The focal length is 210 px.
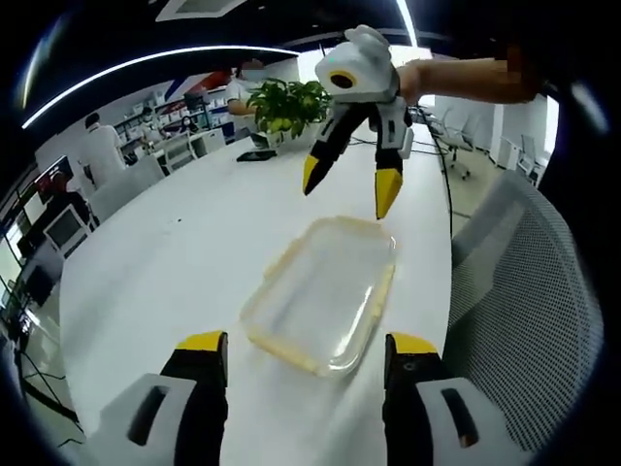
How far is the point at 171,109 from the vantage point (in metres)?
3.771

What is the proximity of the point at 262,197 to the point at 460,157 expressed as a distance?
4.213m

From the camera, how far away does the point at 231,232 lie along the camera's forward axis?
1.252 feet

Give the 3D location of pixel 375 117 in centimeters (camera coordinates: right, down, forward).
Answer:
(7.8, -14.0, 19.6)

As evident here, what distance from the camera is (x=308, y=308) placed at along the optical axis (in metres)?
0.242

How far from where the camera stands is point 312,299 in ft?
0.825

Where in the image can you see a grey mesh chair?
(523,291)

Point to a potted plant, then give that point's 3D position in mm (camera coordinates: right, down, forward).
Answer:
(286, 102), at (-76, -517, 644)

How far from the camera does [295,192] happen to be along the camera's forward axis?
0.479 metres

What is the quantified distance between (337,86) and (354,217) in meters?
0.247

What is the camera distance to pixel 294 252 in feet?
1.048

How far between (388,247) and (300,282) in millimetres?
150

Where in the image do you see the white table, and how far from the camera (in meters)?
(175, 272), 0.310 meters

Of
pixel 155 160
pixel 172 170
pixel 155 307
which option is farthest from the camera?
pixel 172 170

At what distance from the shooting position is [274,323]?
22.9 cm

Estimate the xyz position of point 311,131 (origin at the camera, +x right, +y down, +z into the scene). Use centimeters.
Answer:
(1.9, -42.4, 72.3)

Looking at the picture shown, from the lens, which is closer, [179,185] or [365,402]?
[365,402]

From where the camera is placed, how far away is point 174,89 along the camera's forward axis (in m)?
3.643

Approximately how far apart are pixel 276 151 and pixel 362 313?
28.48 inches

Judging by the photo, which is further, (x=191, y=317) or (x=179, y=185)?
(x=179, y=185)

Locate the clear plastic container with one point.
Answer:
(319, 291)
